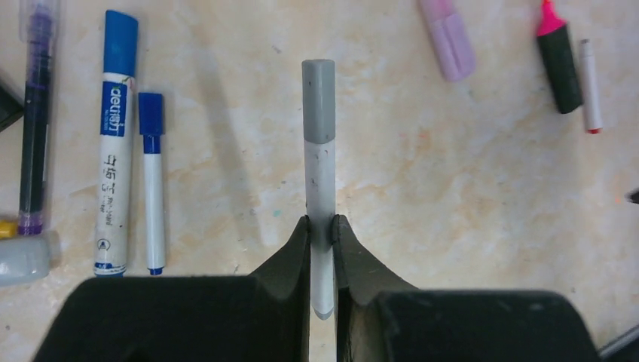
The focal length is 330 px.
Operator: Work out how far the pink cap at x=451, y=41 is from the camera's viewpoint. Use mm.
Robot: Around 229 millimeters
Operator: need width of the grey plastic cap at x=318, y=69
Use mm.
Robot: Around 12 millimeters
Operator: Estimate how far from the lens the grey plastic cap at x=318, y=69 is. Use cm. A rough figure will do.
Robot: Around 12 centimeters
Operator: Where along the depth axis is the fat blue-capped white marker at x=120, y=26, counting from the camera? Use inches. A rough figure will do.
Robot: Around 6 inches
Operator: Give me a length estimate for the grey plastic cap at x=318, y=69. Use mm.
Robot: Around 30 millimeters
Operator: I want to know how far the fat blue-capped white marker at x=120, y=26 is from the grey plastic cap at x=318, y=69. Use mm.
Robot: Around 119 millimeters
